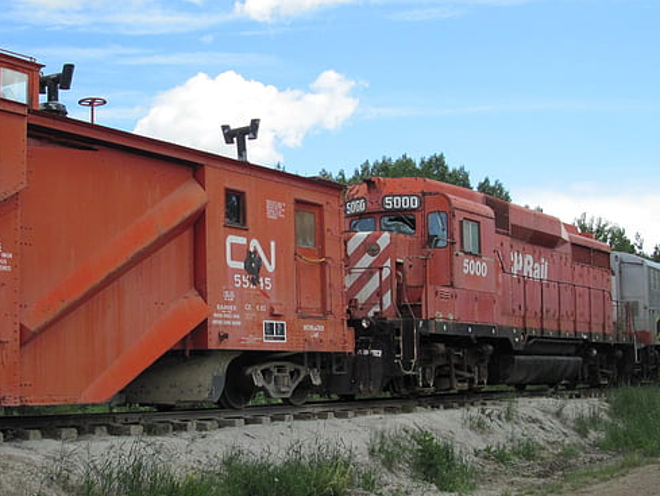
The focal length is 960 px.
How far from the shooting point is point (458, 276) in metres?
17.2

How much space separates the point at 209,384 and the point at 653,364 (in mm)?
19359

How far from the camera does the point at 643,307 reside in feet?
89.3

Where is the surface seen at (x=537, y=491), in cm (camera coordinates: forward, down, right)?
(1181, 295, 251)

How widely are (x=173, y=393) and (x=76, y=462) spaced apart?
3.49 m

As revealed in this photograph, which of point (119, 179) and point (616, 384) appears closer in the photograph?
point (119, 179)

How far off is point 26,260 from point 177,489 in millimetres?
2753

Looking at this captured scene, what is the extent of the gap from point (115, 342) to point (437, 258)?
7.89 m

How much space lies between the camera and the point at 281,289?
1308 centimetres

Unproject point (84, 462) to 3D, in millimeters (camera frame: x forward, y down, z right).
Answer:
(8646, 1968, -2250)

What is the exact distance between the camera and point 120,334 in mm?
10582

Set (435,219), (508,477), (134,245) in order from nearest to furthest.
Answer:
(134,245)
(508,477)
(435,219)

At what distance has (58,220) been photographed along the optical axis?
32.3ft

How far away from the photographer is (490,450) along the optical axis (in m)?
13.8

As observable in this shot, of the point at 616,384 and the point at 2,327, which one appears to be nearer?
the point at 2,327

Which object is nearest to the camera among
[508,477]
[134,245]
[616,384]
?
[134,245]

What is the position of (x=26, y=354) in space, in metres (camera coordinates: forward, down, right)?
(9.36, 1.06, -3.02)

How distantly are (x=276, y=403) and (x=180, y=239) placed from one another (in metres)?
4.36

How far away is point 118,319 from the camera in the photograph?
416 inches

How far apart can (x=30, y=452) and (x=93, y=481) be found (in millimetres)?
754

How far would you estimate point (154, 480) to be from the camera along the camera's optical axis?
8.58m

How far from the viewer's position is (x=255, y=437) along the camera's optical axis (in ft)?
35.5

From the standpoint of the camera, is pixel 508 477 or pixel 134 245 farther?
pixel 508 477
